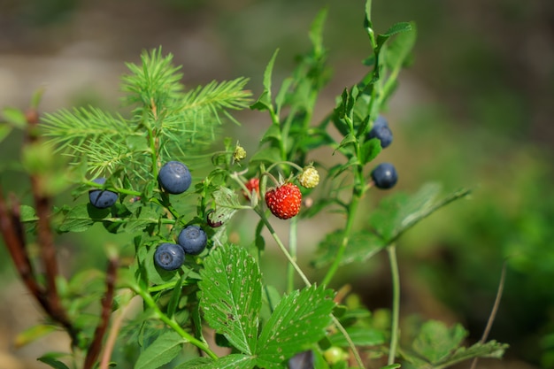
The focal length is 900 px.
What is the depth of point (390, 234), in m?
0.309
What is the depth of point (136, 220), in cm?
23.9
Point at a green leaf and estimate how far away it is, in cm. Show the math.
Location: (232, 295)
Opposite edges: (224, 246), (242, 352)
Size in pixels = sqrt((242 - 224)**2 + (352 - 246)**2) = 108 px
True size ~ 2.9 cm
Depth = focal length * true size / size in pixels = 900 * 2.9 / 108 = 24.2 cm
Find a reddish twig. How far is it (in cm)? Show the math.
Location: (47, 236)
Opposite edges: (27, 112), (73, 342)
Size in pixels = sqrt((73 - 27)**2 + (342 - 112)**2) = 235 px
True size ~ 5.1 cm
Depth = focal length * true size / size in pixels = 900 * 5.1 / 235 = 19.5 cm
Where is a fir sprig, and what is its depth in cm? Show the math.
Location: (149, 120)
Opposite edges: (57, 145), (250, 92)
Size in pixels = sqrt((250 - 57)**2 + (145 - 92)**2) = 200 px
True size ~ 5.8 cm
Depth = focal length * true size / size in pixels = 900 * 5.8 / 200 = 26.1 cm
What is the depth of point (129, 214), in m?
0.246
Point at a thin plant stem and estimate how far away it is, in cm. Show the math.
Location: (394, 303)
Opposite edges: (392, 364), (394, 244)
Size in pixels = sqrt((394 - 392)**2 + (364 - 244)**2) = 120 px
True size ~ 4.0 cm
Depth = focal length * true size / size in pixels = 900 * 4.0 / 120 = 30.0 cm
